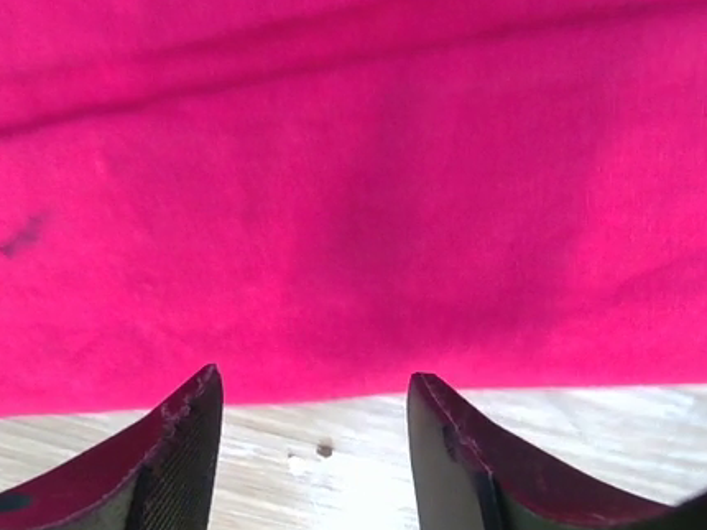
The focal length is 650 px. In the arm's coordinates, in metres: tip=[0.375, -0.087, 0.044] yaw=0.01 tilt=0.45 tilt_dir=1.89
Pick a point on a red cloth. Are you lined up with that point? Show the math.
Red cloth: at (323, 155)
Where the gripper would land: (335, 326)
Gap right in the image ≈ -0.004 m
Gap up in the image ≈ 0.047 m
Image right, in the arm's axes = (cos(yaw), sin(yaw)) = (cos(0.01), sin(0.01)) = (1.000, 0.010)
Image up, in the arm's axes = (-sin(yaw), cos(yaw)) = (-0.010, 1.000)
Move = gap right × image right + gap up × image up = -0.004 × (1.000, 0.010) + 0.047 × (-0.010, 1.000) = (-0.004, 0.047) m
New position = tip + move = (0.375, -0.087) + (-0.004, 0.047) = (0.371, -0.040) m
Length of the move = √((-0.004)² + 0.047²) = 0.047 m
Lined up (within 0.02 m)? 0.047 ≥ 0.02, so no
